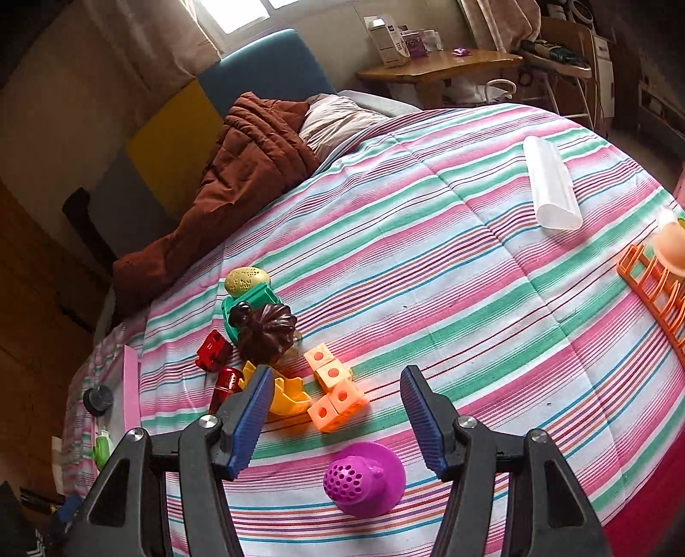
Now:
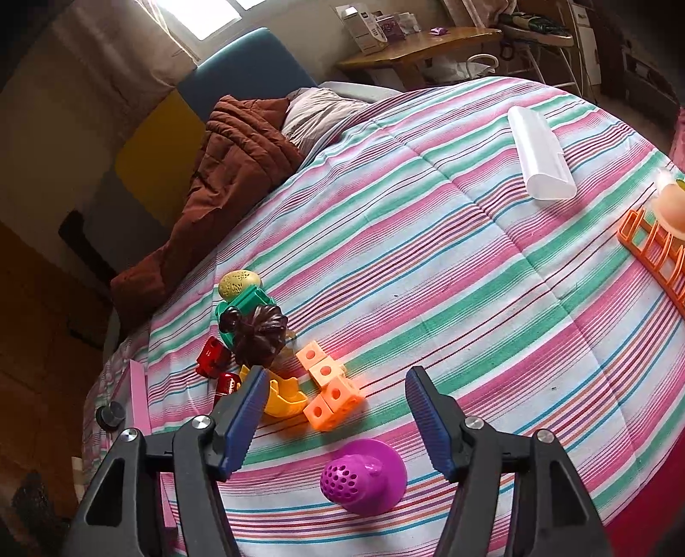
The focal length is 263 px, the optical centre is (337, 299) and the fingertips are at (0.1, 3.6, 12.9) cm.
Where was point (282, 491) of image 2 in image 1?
[277, 489]
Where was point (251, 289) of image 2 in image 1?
[261, 286]
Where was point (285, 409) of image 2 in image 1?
[289, 408]
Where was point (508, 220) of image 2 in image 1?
[516, 245]
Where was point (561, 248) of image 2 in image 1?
[563, 275]
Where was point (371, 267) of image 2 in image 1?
[383, 277]
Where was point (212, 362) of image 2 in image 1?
[212, 356]
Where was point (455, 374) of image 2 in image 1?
[458, 385]
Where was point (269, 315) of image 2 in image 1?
[279, 313]
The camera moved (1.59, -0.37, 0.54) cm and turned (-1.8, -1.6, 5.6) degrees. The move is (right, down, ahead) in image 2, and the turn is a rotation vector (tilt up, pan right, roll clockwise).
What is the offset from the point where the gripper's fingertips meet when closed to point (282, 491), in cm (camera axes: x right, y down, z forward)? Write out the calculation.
Same point in image 1: (277, 489)
Lens distortion: too large to triangulate
Depth ≈ 17.0 cm
Right of the camera ≈ -4.5 cm
Down from the camera ≈ 15.7 cm
Offset = (right, down, depth) − fingertips = (-4.5, 15.7, 17.0) − (0.1, 3.6, 12.9) = (-4.6, 12.1, 4.1) cm
Would the fingertips close on that exact spot? no
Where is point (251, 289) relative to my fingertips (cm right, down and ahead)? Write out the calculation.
Same point in image 1: (261, 286)
Lens distortion: too large to triangulate
Depth ≈ 25.5 cm
Right of the camera ≈ -8.6 cm
Down from the camera ≈ -1.0 cm
Offset = (right, down, depth) − fingertips = (-8.6, -1.0, 25.5) − (0.1, 3.6, 12.9) = (-8.7, -4.6, 12.6) cm
Would the fingertips close on that exact spot? no
